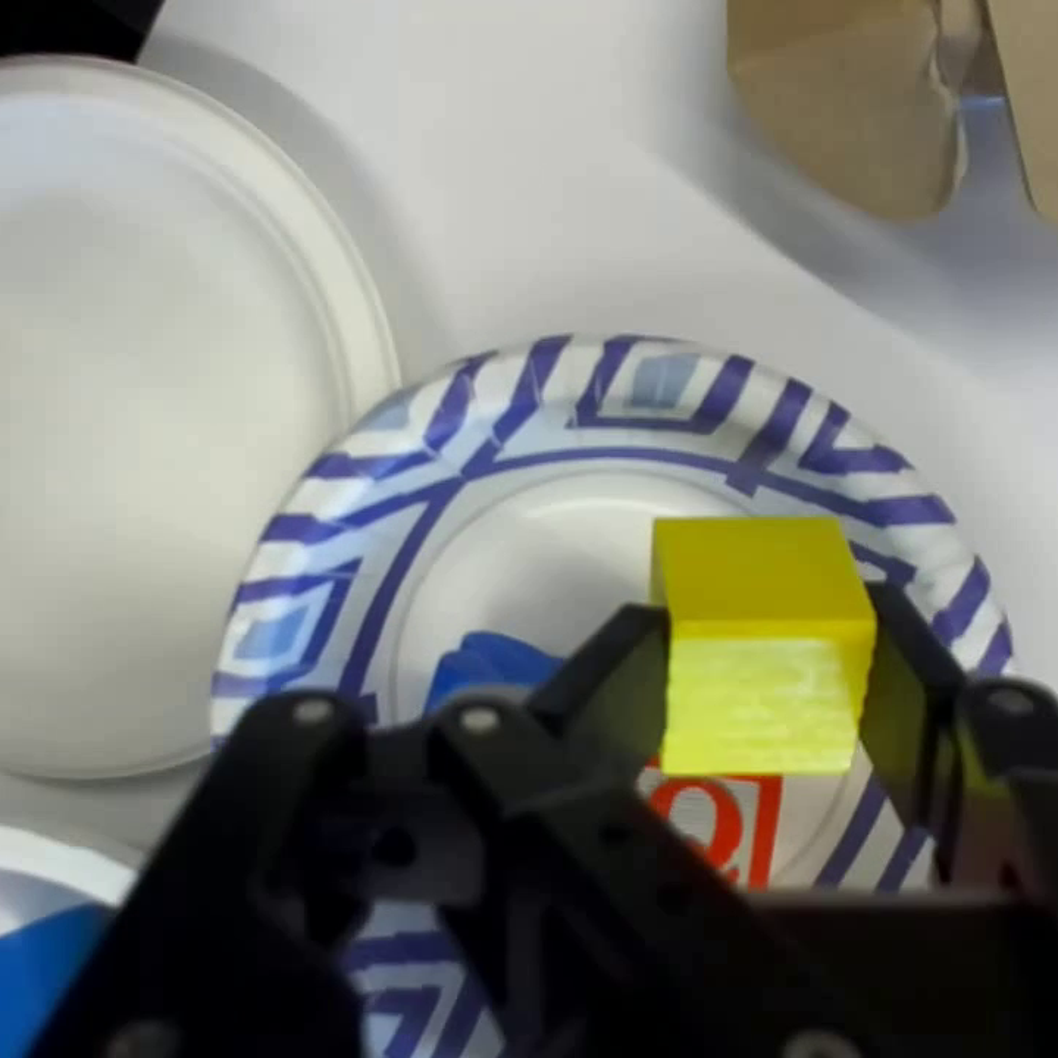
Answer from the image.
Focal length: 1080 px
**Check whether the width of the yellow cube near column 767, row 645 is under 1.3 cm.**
nope

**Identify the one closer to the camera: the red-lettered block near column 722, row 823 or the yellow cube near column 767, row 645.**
the red-lettered block

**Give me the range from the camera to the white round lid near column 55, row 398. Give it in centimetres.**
approx. 24.2 cm

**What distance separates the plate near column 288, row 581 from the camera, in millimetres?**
approx. 202 mm

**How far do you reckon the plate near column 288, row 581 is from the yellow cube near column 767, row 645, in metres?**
approx. 0.094 m

